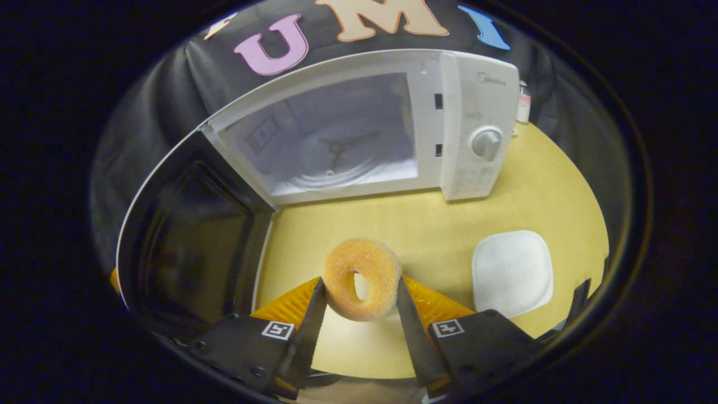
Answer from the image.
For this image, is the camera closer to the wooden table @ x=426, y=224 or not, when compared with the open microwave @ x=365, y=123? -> Nope
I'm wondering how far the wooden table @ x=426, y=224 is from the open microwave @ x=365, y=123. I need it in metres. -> Around 0.188 metres
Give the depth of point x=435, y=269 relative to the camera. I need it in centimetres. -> Around 21.1 centimetres
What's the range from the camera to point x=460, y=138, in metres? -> Around 0.163 metres
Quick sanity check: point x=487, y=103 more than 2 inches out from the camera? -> Yep
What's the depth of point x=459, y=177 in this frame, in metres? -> Around 0.214 metres
